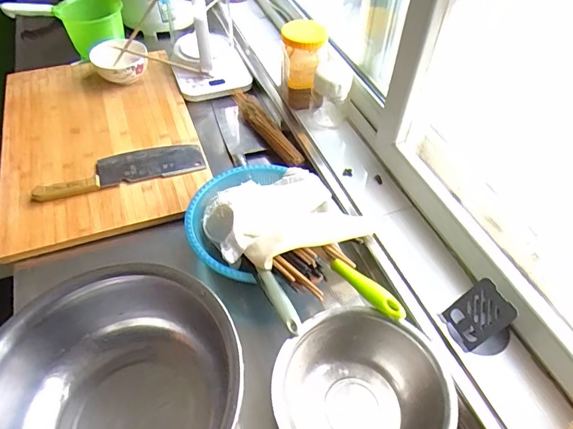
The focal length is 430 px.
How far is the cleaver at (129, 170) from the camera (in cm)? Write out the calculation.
Edges: (34, 188), (202, 154)
Physical size ≈ 32.3 cm
Size in pixels = sqrt((202 - 34)^2 + (188 - 154)^2) = 171 px
Depth = focal length * physical size / size in pixels = 430 * 32.3 / 171 = 81.2 cm
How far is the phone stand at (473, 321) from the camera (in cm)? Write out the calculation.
Edges: (459, 297), (503, 349)
Physical size ≈ 8.7 cm
Size in pixels = sqrt((503 - 459)^2 + (349 - 297)^2) = 68 px
Depth = focal length * physical size / size in pixels = 430 * 8.7 / 68 = 55.0 cm
